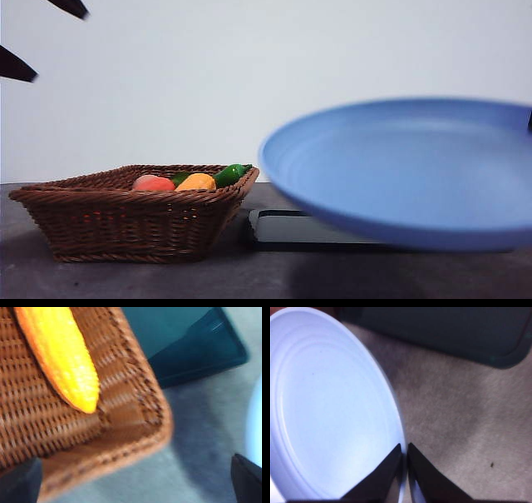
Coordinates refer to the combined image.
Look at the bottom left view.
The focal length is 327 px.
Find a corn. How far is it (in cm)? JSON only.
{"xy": [57, 341], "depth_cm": 28.3}
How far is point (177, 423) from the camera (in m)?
0.388
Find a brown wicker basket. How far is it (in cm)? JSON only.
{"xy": [133, 399], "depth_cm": 31.0}
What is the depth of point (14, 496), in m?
0.100
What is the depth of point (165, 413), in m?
0.295
